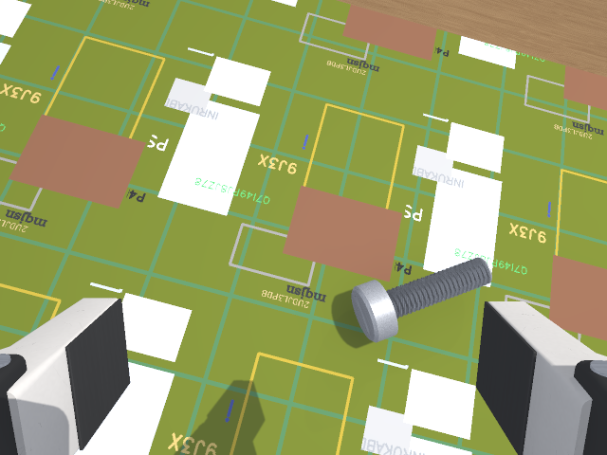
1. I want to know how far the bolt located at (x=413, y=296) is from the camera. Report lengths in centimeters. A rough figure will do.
23 centimeters
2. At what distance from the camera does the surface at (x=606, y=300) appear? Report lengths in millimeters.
259 millimeters
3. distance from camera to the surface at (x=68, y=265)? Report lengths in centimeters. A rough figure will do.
23 centimeters
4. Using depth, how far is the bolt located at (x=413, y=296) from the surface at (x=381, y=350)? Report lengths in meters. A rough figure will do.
0.04 meters
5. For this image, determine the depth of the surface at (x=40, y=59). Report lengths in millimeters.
268 millimeters
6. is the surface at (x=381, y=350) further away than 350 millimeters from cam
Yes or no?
No
